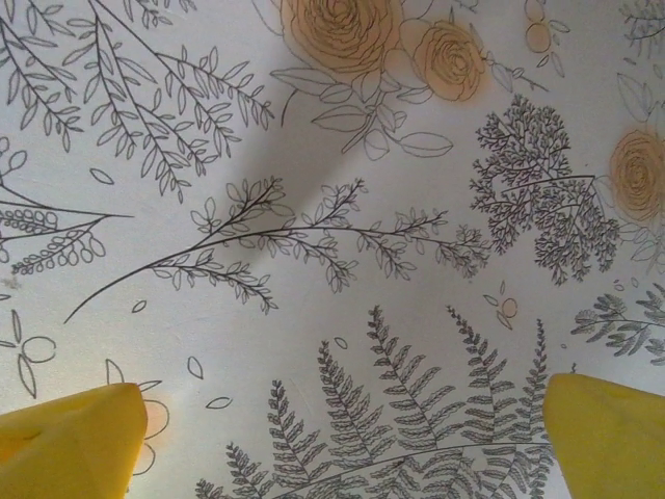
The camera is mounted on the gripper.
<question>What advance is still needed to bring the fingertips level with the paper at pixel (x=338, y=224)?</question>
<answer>about 0.045 m</answer>
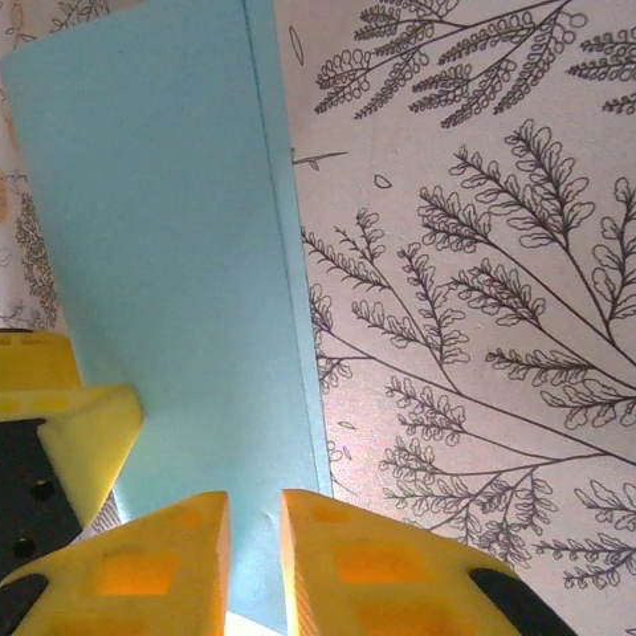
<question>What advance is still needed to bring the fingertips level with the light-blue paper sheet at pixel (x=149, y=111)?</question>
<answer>about 0.077 m</answer>
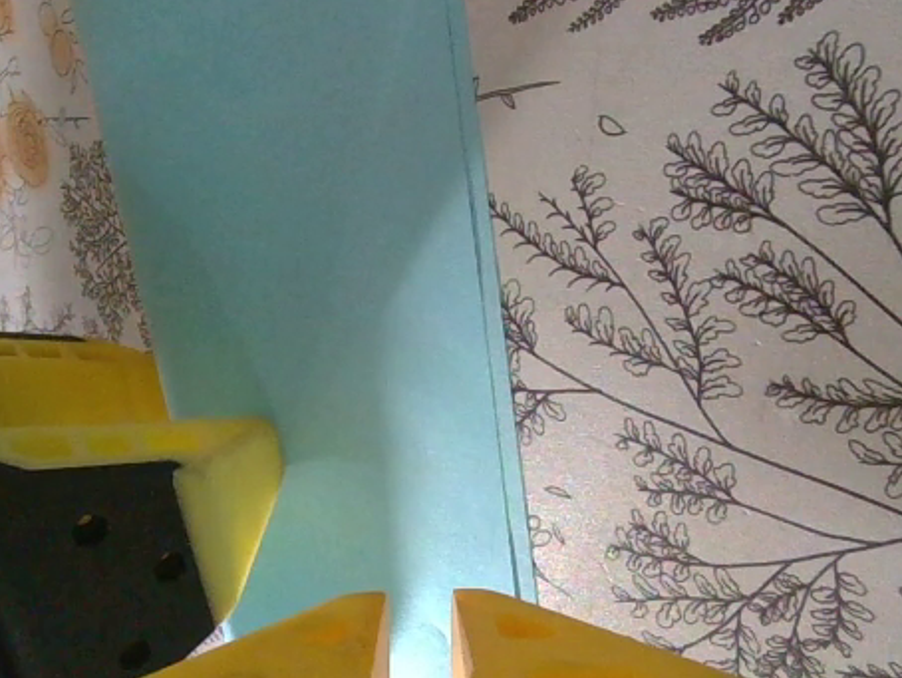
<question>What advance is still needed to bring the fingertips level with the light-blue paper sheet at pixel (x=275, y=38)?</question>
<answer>about 0.083 m</answer>
